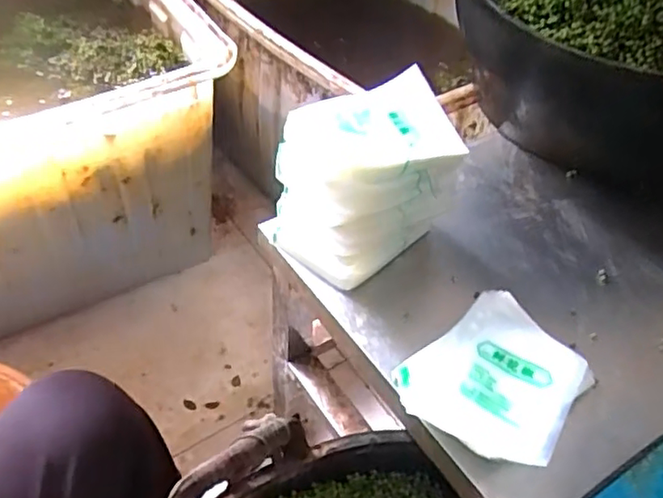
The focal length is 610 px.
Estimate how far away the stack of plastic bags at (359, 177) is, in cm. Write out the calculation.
Endpoints: (273, 239), (457, 132)
Actual size ~ 21.0 cm
Size in pixels = sqrt((457 - 273)**2 + (239 - 132)**2) = 213 px
Depth = focal length * actual size / size in pixels = 610 * 21.0 / 213 = 60.1 cm
